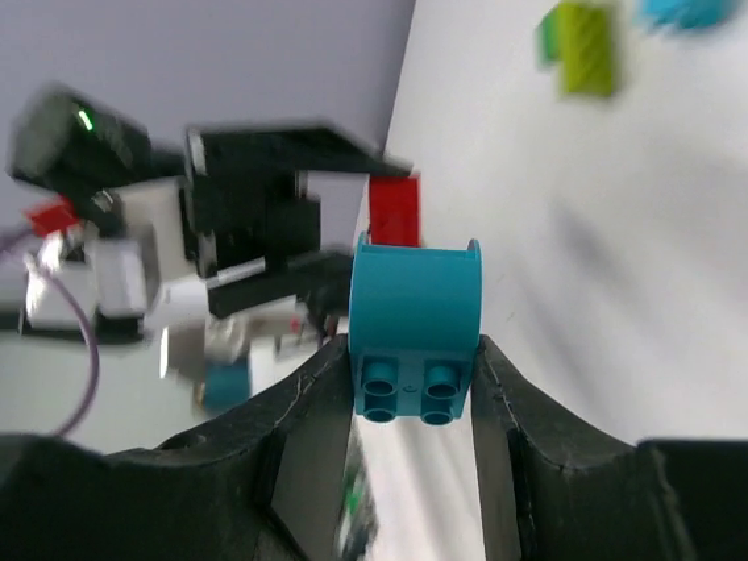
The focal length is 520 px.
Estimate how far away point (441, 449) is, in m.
0.65
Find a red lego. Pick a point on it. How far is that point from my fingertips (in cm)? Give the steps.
Where the fingertips would meet: at (413, 343), depth ~ 14.9 cm
Red lego: at (393, 196), depth ~ 29.9 cm
Forward = object depth - fingertip depth = 29.9 - 14.9 = 15.0 cm
Right of the fingertips ~ -1.7 cm
Down from the fingertips ~ -6.6 cm
Total distance = sqrt(forward**2 + right**2 + down**2) = sqrt(15.0**2 + (-1.7)**2 + (-6.6)**2) = 16.5 cm
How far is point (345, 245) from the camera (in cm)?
101.8
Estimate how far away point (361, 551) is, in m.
1.07
